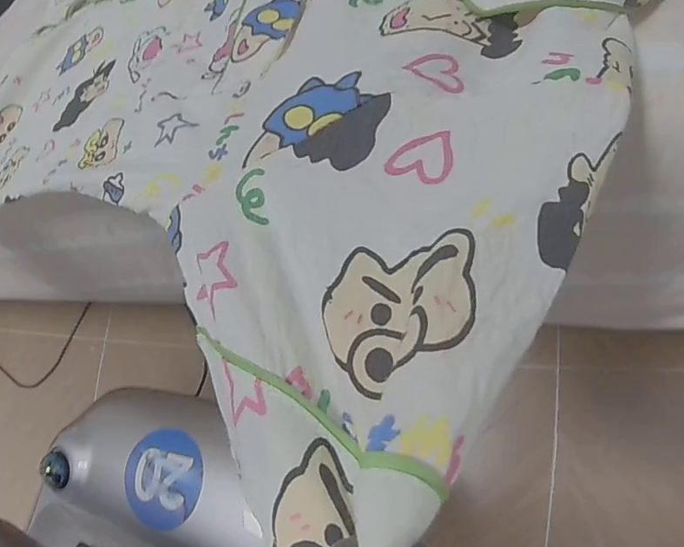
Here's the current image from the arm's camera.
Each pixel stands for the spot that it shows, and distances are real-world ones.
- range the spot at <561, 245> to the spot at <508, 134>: 4 cm.
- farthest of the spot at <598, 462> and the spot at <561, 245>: The spot at <598, 462>.
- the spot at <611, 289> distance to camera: 27 cm.
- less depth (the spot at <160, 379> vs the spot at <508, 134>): The spot at <508, 134>.
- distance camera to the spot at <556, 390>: 51 cm.
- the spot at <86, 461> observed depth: 42 cm.
